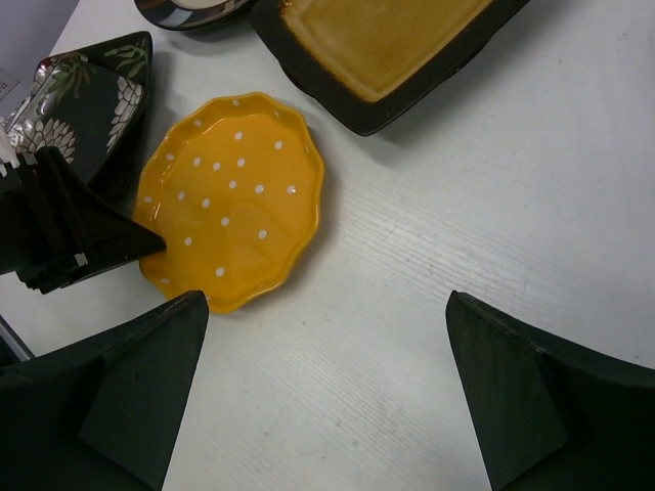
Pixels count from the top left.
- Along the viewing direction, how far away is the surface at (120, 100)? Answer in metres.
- approx. 0.416 m
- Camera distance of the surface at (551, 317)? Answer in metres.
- approx. 0.252 m
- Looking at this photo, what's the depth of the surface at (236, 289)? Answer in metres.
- approx. 0.333 m
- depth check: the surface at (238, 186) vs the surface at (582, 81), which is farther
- the surface at (238, 186)
